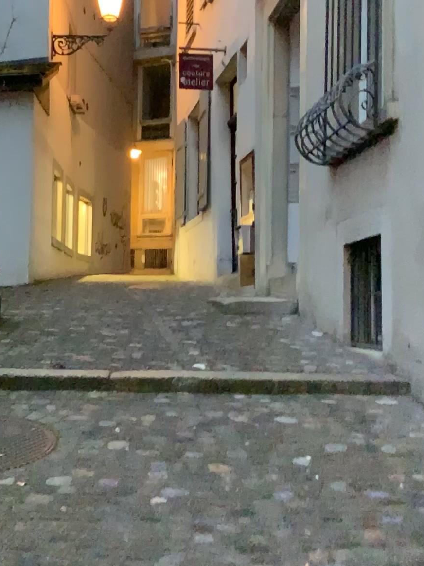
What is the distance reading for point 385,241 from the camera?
500cm

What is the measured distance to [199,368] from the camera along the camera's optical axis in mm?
4693

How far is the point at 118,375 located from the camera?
4474mm

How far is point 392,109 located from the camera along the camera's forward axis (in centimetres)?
475

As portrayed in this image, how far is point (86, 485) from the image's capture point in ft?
9.93

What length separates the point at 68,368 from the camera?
4516 mm

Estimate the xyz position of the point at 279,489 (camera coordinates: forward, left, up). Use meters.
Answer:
(3.12, -0.27, -0.82)

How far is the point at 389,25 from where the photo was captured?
4764mm

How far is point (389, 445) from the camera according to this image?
144 inches

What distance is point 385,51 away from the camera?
480cm
